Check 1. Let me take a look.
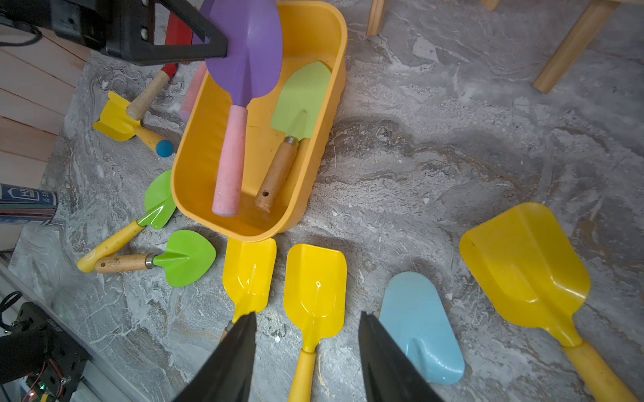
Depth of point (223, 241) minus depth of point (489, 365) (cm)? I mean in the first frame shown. Roughly 11.0 centimeters.
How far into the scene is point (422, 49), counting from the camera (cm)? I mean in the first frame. Roughly 25.9 centimeters.
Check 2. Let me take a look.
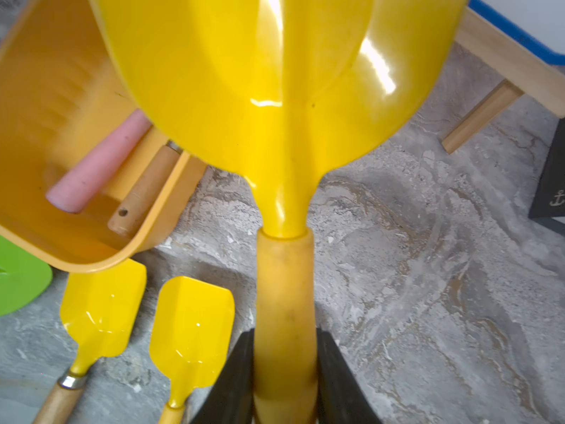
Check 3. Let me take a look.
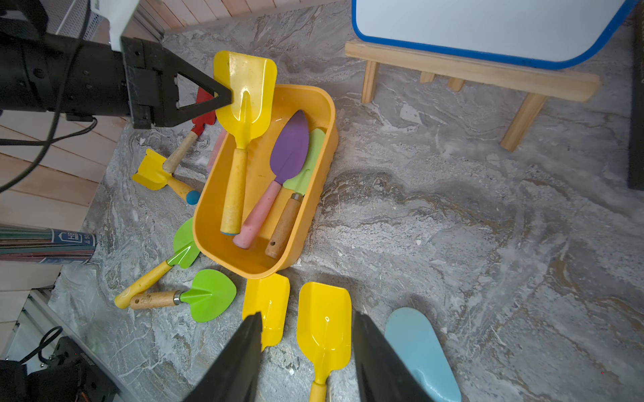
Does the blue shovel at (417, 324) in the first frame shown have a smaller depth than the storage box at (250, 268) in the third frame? Yes.
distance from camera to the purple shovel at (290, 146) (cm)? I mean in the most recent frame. Roughly 35.8 centimeters.
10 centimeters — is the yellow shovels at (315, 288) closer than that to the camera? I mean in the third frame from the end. No.
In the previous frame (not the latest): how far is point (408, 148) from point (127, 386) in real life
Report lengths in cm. Roughly 33.9 centimeters.
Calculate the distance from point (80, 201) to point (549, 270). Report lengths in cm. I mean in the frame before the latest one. Roughly 42.6 centimeters.
